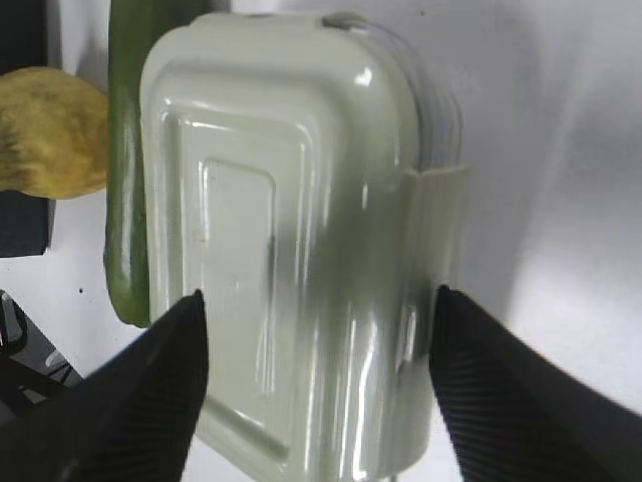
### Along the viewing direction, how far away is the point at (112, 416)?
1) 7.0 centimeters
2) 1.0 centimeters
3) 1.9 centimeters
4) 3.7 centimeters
1)

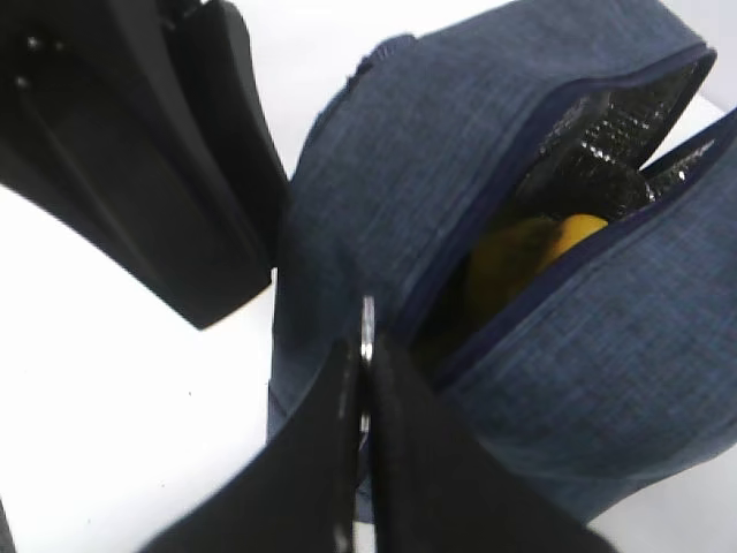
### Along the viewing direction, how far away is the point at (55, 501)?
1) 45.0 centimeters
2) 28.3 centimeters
2)

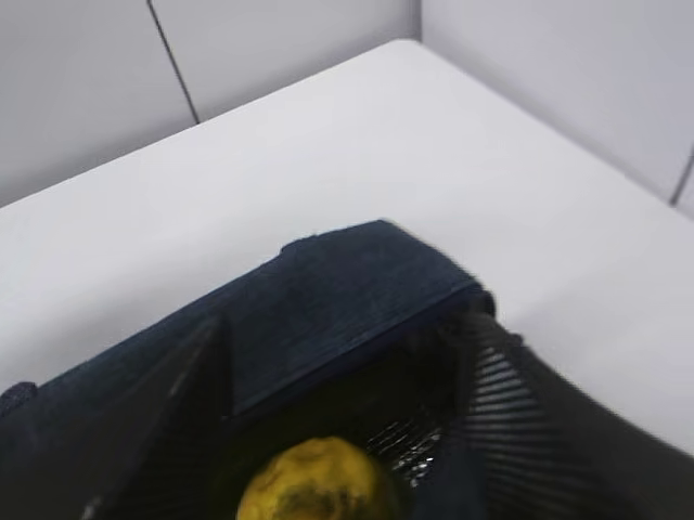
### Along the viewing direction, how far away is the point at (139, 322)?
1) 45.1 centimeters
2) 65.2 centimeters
1)

